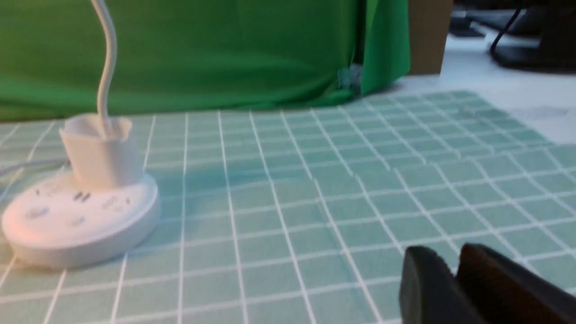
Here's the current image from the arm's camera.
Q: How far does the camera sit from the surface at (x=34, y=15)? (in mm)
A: Around 548 millimetres.
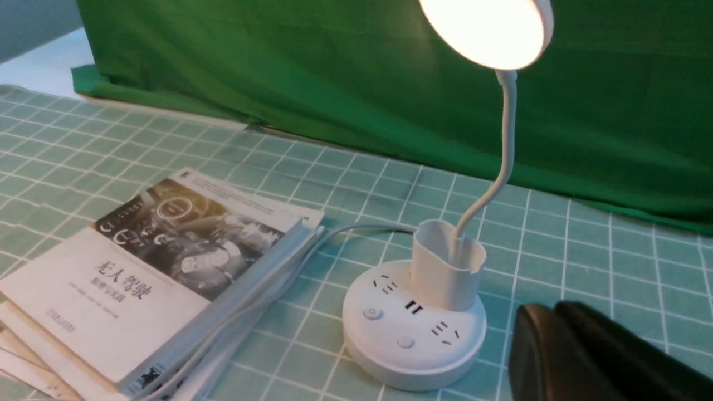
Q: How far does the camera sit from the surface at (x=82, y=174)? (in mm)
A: Around 673 millimetres.
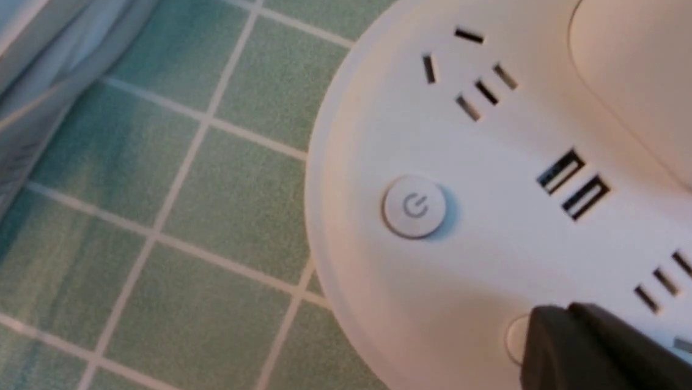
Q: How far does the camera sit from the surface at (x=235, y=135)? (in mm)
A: Around 170 millimetres.
